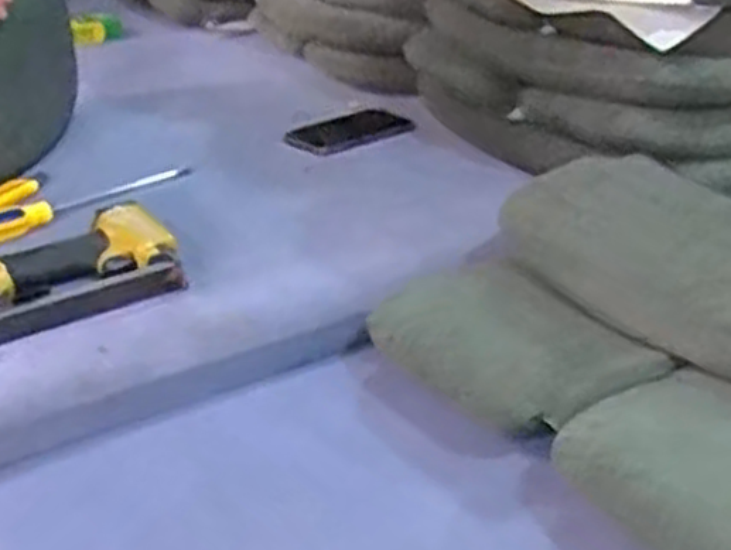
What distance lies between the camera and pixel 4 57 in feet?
3.418

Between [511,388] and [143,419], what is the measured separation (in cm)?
27.8

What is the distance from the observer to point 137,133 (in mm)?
1268

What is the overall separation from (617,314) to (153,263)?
39.9 centimetres

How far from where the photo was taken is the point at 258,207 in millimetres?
1058

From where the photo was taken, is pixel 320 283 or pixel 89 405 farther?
pixel 320 283

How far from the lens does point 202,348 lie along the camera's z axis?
824 mm

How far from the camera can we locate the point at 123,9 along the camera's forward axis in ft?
5.740

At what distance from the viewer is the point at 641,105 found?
1.004 m

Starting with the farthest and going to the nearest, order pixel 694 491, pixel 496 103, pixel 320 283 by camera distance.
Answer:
1. pixel 496 103
2. pixel 320 283
3. pixel 694 491

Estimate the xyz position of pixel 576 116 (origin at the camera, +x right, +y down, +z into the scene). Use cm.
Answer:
(22.8, -17.2, 108.9)

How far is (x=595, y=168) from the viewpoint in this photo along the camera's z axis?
952 millimetres

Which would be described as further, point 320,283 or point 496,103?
point 496,103

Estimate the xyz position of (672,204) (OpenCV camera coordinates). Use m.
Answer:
(0.268, -0.062, 0.878)

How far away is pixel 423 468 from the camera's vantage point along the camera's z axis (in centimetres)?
74.3

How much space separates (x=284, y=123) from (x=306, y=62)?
28.2cm

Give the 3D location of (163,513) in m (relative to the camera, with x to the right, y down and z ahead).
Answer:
(-0.136, 0.160, 0.689)

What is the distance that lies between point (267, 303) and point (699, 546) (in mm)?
430

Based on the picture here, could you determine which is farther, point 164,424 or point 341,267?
point 341,267

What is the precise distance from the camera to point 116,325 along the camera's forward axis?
2.737ft

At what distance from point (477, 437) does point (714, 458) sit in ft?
0.597

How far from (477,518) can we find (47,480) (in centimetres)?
30.2

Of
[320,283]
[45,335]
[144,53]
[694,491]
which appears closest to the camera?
[694,491]
